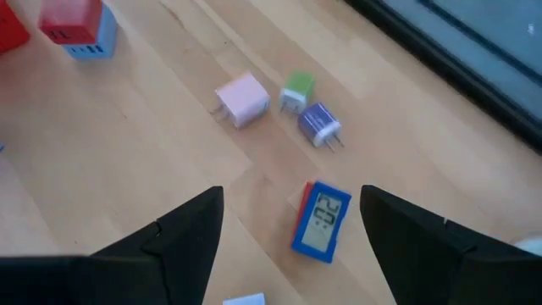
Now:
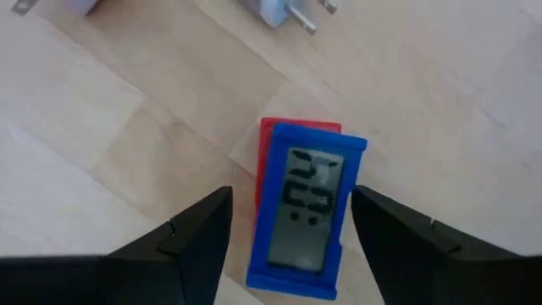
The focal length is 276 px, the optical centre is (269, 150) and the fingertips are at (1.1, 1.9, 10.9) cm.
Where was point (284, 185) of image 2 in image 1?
[315, 208]
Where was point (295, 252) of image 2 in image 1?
[315, 241]
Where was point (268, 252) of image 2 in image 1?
[302, 238]
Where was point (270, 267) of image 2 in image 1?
[302, 245]
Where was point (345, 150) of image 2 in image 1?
[342, 199]
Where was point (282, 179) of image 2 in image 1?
[314, 205]
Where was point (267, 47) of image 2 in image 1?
[312, 155]
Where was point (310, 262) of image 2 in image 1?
[321, 246]
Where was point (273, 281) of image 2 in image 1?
[303, 250]
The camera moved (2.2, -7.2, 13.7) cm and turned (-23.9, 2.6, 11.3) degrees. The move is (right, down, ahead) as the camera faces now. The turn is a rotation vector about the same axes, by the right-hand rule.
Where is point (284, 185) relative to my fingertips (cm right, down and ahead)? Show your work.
Match in image 1: (315, 208)
Lens distortion: small
Without the rotation = (315, 208) rotated by (23.9, -2.6, -11.3) degrees = (301, 83)
Shift in y = 83 - 185 = -102 px
Pixels from centre = 83 - 150 = -67 px
Depth = (focal length * move down - pixels from centre * move ahead) / shift = (276 * (-7.2) - (-67) * 13.7) / (-102) = (-1987.2 - (-917.9)) / (-102) = -1069.3 / (-102) = 10.5 cm
Right of the camera = (x - centre x) * depth / focal length = (284 - 269) * 10.5 / 276 = 0.6 cm
Down from the camera = (y - centre y) * depth / focal length = (185 - 150) * 10.5 / 276 = 1.3 cm
Offset = (right, down, depth) - fingertips = (0.6, 1.3, 10.5) - (1.1, 1.9, 10.9) = (-0.5, -0.6, -0.4) cm
Is that point where the fingertips would close? yes
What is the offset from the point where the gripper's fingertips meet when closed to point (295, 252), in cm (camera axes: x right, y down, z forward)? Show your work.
Match in image 1: (315, 241)
Lens distortion: small
Without the rotation = (315, 241) rotated by (23.9, -2.6, -11.3) degrees = (306, 114)
Shift in y = 114 - 252 = -138 px
Pixels from centre = 114 - 150 = -36 px
Depth = (focal length * move down - pixels from centre * move ahead) / shift = (276 * (-7.2) - (-36) * 13.7) / (-138) = (-1987.2 - (-493.2)) / (-138) = -1494 / (-138) = 10.8 cm
Right of the camera = (x - centre x) * depth / focal length = (295 - 269) * 10.8 / 276 = 1.0 cm
Down from the camera = (y - centre y) * depth / focal length = (252 - 150) * 10.8 / 276 = 4.0 cm
Offset = (right, down, depth) - fingertips = (1.0, 4.0, 10.8) - (1.1, 1.9, 10.9) = (-0.1, 2.1, -0.1) cm
Is that point where the fingertips would close? no
